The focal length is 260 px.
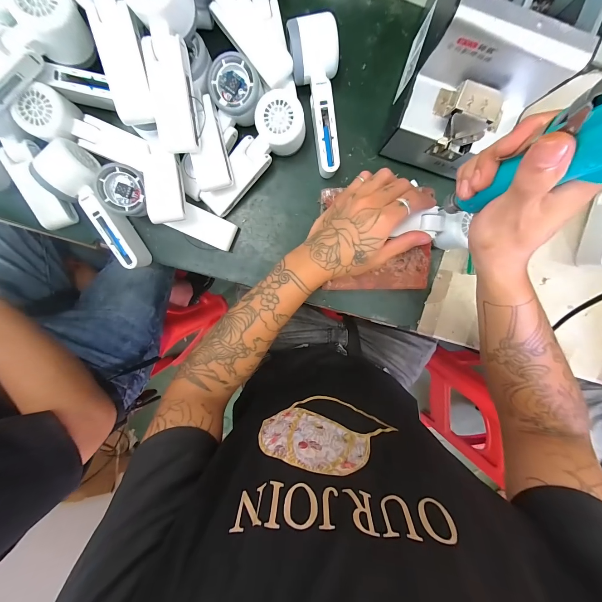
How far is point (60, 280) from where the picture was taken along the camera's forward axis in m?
0.612

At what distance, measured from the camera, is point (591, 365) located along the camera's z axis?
421 mm

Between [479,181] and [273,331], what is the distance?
257 millimetres

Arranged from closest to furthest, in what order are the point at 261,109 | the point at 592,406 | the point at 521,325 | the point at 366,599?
the point at 366,599 < the point at 521,325 < the point at 261,109 < the point at 592,406

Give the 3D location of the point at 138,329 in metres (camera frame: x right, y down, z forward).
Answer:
(-0.351, 0.061, 0.571)

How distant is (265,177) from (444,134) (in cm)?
22.2

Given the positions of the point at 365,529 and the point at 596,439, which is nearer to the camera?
the point at 365,529

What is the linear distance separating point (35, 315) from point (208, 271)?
1.415 feet

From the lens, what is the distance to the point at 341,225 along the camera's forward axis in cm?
28.9

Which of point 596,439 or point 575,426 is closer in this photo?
point 575,426

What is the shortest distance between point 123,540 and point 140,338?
458mm

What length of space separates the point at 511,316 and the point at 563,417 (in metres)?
0.135

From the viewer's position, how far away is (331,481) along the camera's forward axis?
0.231m

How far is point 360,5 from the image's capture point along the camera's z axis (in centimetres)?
33.4

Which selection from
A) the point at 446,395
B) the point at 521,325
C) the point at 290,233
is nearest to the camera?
the point at 521,325

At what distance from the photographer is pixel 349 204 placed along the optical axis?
11.53 inches

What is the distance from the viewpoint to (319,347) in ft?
1.838

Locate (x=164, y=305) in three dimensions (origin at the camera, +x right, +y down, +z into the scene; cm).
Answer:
(-32.1, 1.1, 62.2)

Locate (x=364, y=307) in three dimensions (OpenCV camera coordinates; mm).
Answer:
(97, 9, 404)

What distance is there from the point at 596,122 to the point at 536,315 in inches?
7.37

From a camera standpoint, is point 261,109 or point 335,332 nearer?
point 261,109

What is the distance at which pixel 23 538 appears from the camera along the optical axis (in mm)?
388

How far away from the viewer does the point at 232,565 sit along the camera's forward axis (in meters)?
0.177
